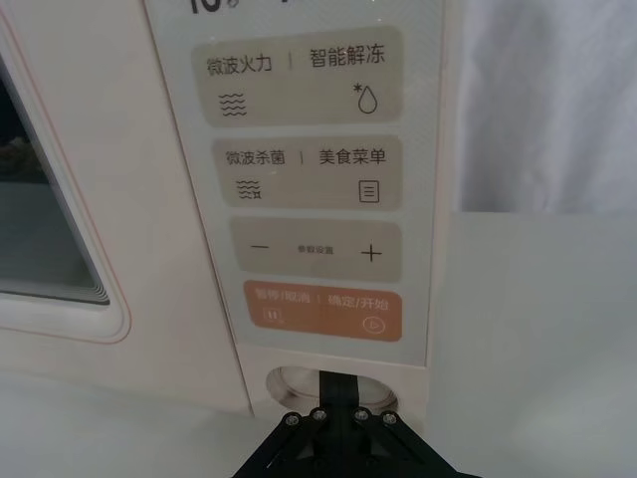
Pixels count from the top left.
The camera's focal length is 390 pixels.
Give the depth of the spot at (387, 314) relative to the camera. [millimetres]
137 mm or so.
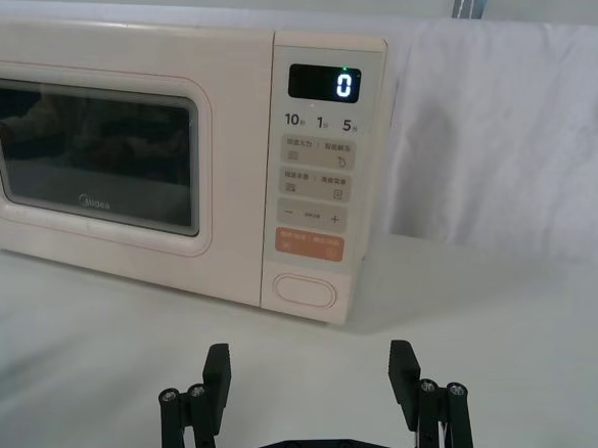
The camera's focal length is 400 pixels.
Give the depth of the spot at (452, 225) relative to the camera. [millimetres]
651 mm or so.
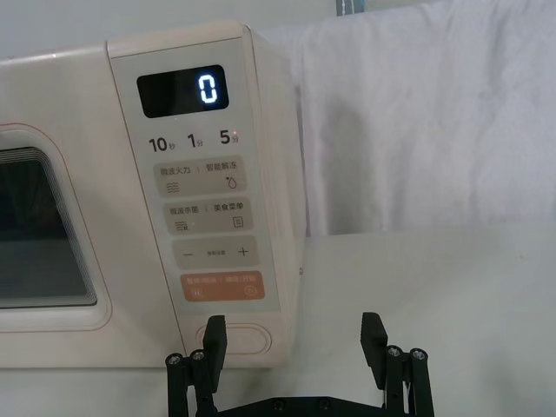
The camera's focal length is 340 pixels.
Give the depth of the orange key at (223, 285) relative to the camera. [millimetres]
237 mm or so.
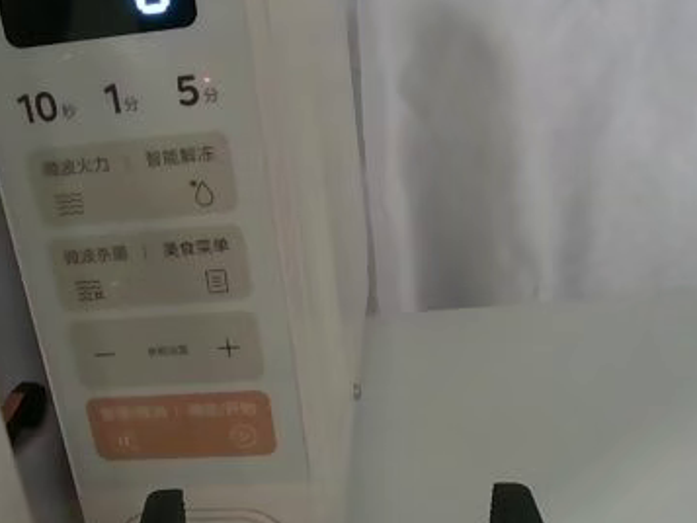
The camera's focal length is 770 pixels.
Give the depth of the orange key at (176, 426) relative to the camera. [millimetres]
236 mm or so.
